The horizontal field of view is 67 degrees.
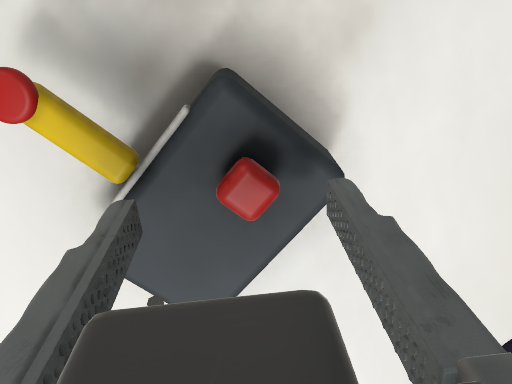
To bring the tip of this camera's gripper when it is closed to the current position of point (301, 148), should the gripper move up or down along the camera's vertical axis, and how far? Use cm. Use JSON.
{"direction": "up", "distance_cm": 2.8}

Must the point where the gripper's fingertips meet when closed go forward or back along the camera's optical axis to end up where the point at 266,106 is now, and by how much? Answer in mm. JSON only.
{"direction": "forward", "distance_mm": 27}

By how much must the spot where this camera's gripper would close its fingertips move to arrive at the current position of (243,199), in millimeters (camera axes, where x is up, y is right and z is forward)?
(3, 4, 17)

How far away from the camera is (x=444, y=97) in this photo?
0.240 metres

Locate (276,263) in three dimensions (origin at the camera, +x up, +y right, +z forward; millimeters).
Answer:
(-52, 15, 283)

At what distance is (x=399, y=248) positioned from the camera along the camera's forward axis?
112 mm

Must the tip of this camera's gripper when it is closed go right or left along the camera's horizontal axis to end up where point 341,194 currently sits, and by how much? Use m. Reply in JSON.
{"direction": "right", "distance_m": 0.043}

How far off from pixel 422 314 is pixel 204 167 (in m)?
0.133

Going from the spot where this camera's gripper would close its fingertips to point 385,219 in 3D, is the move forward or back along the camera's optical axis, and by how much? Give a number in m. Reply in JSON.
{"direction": "back", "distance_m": 0.040}

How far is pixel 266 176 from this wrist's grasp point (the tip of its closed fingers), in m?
0.026

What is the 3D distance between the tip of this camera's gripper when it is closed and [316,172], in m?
0.056

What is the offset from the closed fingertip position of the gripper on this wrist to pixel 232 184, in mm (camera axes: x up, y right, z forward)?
(10, -1, 14)

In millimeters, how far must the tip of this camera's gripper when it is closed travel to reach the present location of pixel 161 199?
54

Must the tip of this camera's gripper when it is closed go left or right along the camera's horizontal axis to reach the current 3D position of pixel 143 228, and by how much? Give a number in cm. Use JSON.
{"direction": "left", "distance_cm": 5.1}

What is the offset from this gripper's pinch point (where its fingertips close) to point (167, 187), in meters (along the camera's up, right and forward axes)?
(0.009, -0.036, 0.033)

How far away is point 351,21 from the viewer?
220mm

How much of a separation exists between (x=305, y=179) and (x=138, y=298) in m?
0.167

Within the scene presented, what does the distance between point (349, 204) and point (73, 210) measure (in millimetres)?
195

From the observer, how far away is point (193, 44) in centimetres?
22.1

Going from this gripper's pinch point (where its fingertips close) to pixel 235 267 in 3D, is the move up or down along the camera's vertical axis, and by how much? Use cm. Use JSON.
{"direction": "down", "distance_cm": 3.7}
